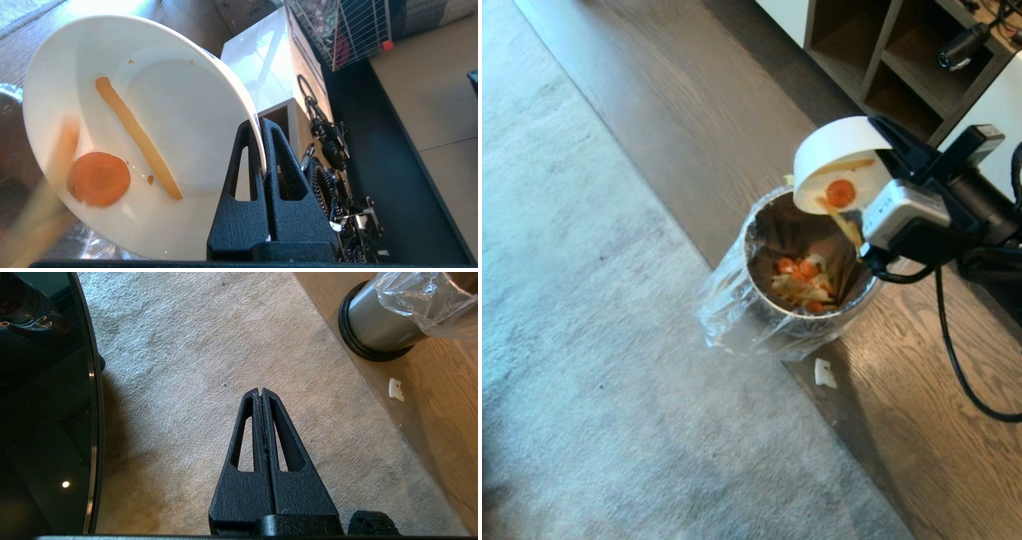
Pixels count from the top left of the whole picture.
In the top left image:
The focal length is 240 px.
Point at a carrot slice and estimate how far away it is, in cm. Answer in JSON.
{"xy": [99, 179], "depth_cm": 13.9}
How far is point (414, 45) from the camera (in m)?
0.893
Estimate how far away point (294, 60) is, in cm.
64.5
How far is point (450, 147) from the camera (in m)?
0.674
